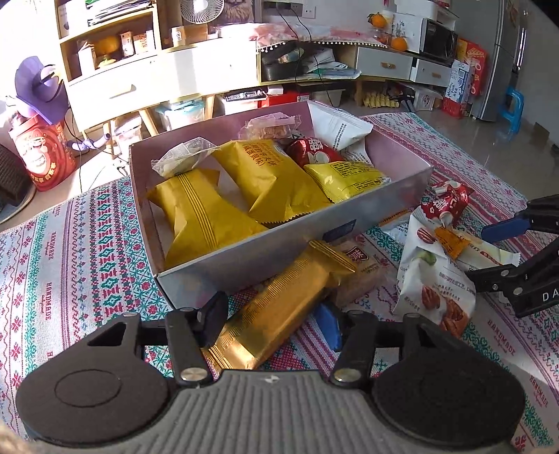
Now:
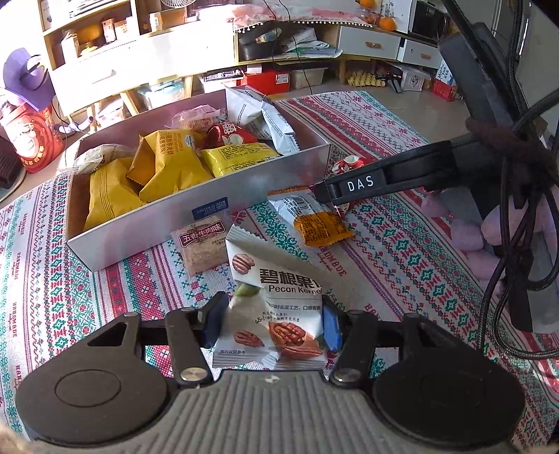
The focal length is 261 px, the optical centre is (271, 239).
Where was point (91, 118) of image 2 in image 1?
[108, 135]
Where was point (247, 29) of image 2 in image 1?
[270, 48]
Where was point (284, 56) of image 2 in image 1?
[305, 76]
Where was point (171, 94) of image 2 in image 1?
[190, 114]
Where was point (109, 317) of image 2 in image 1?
hidden
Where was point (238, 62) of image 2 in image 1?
[261, 82]
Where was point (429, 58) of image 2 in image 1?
[439, 77]
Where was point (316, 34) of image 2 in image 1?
[334, 55]
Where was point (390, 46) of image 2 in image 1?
[403, 66]
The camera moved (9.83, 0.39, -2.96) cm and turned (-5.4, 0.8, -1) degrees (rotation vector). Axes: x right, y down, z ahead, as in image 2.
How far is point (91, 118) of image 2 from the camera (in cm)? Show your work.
In image 1: (108, 135)
Lens distortion: too large to triangulate
Depth: about 83.5 cm
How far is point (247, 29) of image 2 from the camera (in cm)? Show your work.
In image 1: (270, 48)
Lens distortion: too large to triangulate
Depth: about 82.9 cm
